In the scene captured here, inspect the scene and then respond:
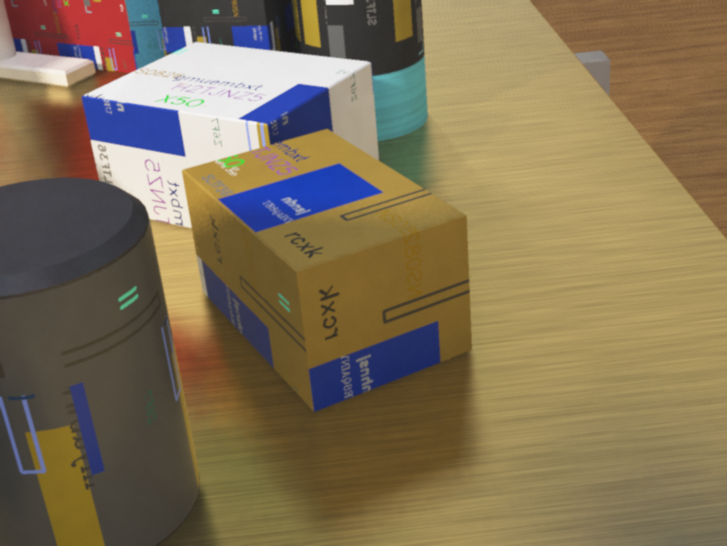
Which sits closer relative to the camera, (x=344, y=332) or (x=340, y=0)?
(x=344, y=332)

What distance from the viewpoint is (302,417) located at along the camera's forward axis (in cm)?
41.6

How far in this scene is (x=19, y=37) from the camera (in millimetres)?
841

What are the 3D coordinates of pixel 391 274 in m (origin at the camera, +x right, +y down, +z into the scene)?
(0.010, 0.001, 0.410)

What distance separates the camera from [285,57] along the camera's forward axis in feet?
1.944

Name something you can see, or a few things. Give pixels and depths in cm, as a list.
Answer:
- box [219, 115]: 52.3 cm

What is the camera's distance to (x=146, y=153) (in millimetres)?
558

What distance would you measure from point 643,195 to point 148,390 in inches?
12.41

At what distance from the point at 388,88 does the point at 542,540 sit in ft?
1.148

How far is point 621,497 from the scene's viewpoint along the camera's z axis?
36.3cm

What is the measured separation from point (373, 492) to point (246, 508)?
0.142ft

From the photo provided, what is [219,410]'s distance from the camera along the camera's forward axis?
42.4 cm

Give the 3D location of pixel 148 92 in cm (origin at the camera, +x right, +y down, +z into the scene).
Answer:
(-11.0, -9.2, 56.1)

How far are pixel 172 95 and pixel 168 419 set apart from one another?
0.250 metres

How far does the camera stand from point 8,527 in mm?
340

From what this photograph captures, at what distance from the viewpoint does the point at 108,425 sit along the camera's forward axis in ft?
1.069

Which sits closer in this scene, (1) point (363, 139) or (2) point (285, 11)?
(1) point (363, 139)

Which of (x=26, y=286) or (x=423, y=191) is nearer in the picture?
(x=26, y=286)
